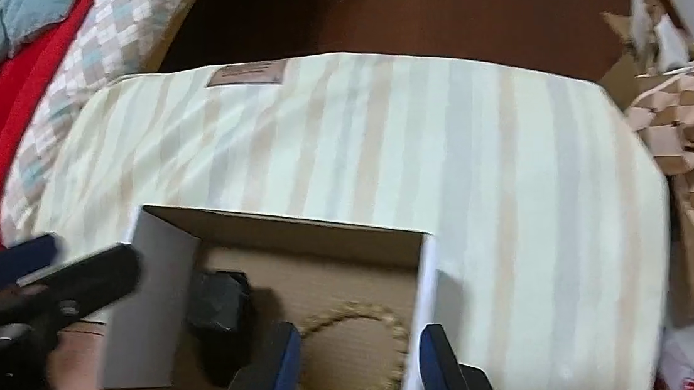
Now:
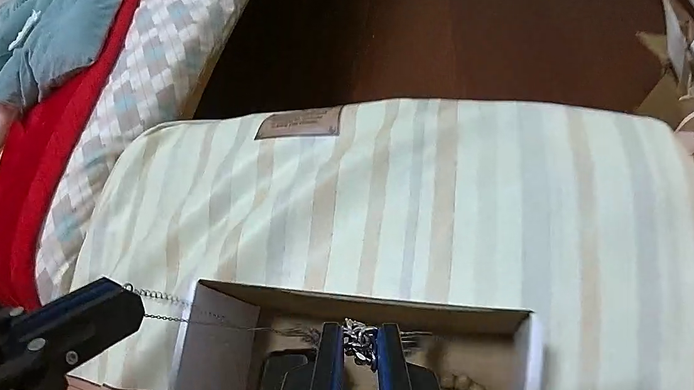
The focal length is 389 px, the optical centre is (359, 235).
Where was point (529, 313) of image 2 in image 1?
[424, 235]
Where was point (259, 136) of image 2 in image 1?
[210, 84]
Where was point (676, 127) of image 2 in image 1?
[629, 100]
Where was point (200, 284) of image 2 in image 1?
[144, 210]
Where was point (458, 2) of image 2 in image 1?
out of view
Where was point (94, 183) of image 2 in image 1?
[58, 132]
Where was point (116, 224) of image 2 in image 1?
[76, 169]
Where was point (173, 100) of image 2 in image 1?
[136, 54]
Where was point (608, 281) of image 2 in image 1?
[525, 226]
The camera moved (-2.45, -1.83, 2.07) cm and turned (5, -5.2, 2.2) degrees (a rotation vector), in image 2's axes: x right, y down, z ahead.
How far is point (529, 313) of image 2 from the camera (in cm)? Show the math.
Match in image 1: (424, 235)
Lens distortion: too large to triangulate
Estimated depth ≈ 14.8 cm
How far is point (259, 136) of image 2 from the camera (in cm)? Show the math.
Match in image 1: (210, 84)
Lens distortion: too large to triangulate
Estimated depth ≈ 31.6 cm
